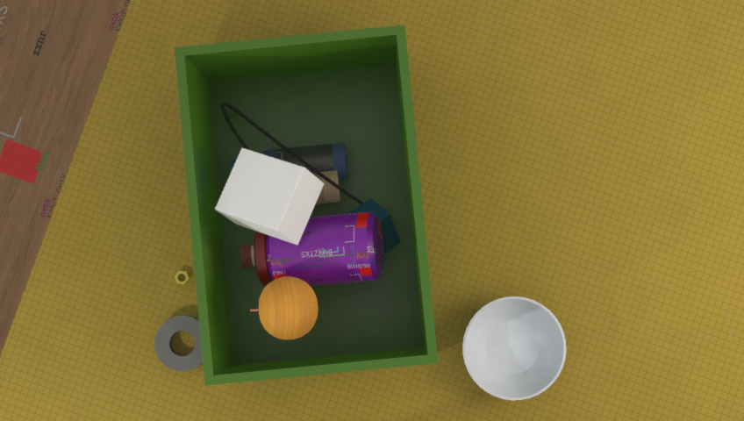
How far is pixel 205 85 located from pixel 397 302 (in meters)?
0.361

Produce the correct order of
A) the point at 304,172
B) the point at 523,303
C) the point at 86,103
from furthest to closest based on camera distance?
the point at 86,103, the point at 523,303, the point at 304,172

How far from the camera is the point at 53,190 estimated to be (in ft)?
8.872

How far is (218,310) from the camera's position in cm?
180.1

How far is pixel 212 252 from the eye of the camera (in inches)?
70.72

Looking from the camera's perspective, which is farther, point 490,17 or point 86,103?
point 86,103

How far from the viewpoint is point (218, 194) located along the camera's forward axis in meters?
1.917

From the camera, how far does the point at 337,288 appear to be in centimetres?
190.9

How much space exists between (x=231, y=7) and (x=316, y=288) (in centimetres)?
37.3

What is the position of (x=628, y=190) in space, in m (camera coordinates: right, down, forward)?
(0.323, -0.025, 1.912)

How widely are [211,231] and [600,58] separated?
53.8 cm

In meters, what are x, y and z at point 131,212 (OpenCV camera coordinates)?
(-0.304, 0.003, 1.920)

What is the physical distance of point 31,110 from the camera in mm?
2712

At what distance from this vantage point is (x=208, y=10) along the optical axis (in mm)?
1932

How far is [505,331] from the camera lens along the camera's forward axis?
1902mm

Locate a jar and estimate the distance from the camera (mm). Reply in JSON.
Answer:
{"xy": [325, 251], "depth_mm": 1720}

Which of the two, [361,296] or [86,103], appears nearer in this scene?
[361,296]

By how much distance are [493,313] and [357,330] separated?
17.1 cm
